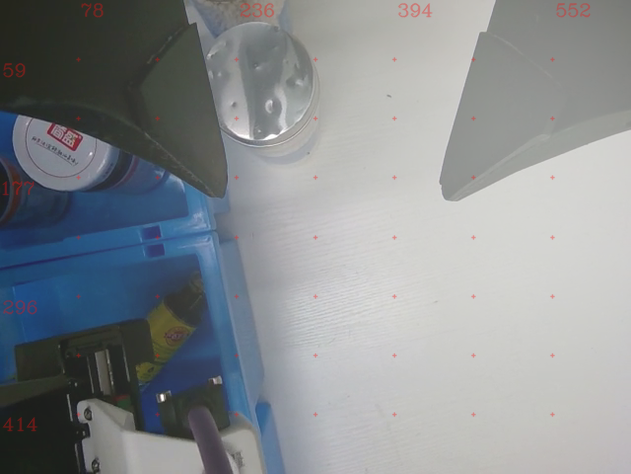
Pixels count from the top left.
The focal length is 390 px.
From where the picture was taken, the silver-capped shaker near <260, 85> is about 7 inches away.
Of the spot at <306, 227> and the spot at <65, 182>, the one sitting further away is the spot at <306, 227>.
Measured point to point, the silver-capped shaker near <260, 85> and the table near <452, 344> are 11 inches apart.
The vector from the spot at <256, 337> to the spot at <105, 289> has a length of 5 inches.
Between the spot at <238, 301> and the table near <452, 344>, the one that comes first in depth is the spot at <238, 301>.
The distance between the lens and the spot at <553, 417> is 14 inches.
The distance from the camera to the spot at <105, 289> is 13 inches.
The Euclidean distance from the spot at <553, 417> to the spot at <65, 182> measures 17 inches.
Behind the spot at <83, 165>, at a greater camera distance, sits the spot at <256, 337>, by 4 inches.
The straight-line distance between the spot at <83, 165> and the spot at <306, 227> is 7 inches.
